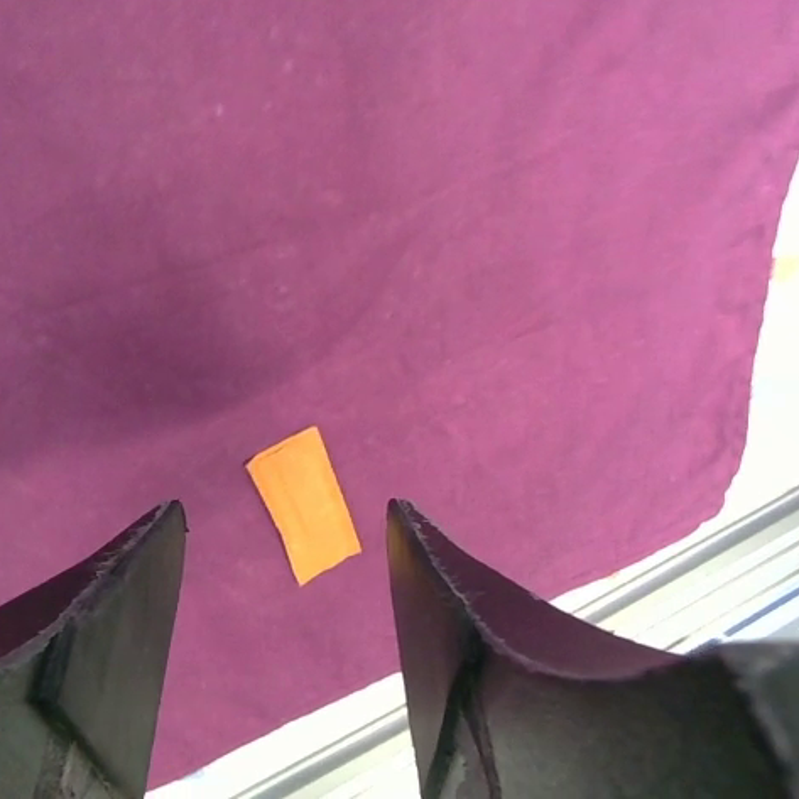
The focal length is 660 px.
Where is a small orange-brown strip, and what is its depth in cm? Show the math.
Location: (291, 473)
Edges: (274, 520), (340, 490)
Size in the image = sqrt((340 - 274)^2 + (520 - 490)^2) = 72 px
Actual size ≈ 2.3 cm
Distance from the camera = focal length * actual size / size in the image = 660 * 2.3 / 72 = 21.1 cm
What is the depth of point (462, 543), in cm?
25.1
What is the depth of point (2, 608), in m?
0.09
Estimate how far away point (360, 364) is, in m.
0.19
